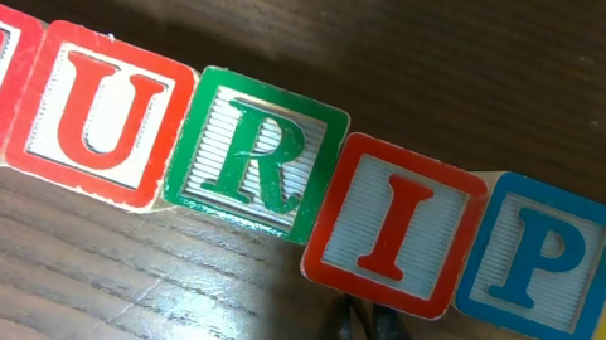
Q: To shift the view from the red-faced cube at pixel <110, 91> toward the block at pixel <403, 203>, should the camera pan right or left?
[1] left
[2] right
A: [2]
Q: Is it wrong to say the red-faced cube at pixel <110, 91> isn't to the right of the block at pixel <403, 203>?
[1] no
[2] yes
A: [1]
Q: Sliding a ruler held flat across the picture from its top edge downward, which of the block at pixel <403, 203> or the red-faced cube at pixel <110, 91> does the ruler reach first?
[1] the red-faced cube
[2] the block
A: [1]
